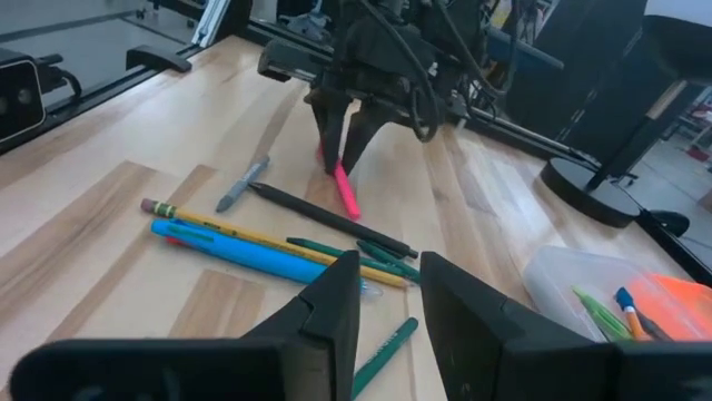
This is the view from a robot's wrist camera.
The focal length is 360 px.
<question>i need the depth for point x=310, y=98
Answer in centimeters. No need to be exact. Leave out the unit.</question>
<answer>35</answer>
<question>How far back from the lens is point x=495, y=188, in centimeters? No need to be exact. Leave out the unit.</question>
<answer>48</answer>
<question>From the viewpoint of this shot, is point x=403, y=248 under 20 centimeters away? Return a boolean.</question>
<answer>False</answer>
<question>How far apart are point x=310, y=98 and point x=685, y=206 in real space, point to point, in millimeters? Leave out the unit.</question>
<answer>5510</answer>
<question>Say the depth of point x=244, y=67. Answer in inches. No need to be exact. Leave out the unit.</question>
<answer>19</answer>
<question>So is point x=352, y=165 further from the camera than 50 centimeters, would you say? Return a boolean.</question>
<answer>False</answer>
